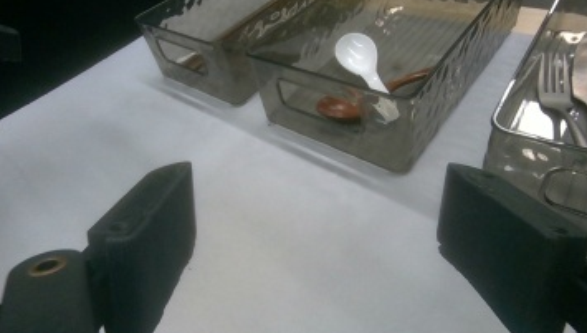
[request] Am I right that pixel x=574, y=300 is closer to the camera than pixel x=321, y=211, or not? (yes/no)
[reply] yes
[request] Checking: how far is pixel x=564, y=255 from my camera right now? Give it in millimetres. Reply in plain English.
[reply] Pixel x=564, y=255 is at a depth of 65 millimeters.
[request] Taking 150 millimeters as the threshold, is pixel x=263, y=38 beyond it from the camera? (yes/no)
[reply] yes
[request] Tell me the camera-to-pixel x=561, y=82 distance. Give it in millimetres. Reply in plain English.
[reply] The camera is separated from pixel x=561, y=82 by 315 millimeters.
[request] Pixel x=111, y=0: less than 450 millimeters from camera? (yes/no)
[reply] no
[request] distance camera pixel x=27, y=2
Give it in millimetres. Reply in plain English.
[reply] Pixel x=27, y=2 has a depth from the camera of 812 millimeters.
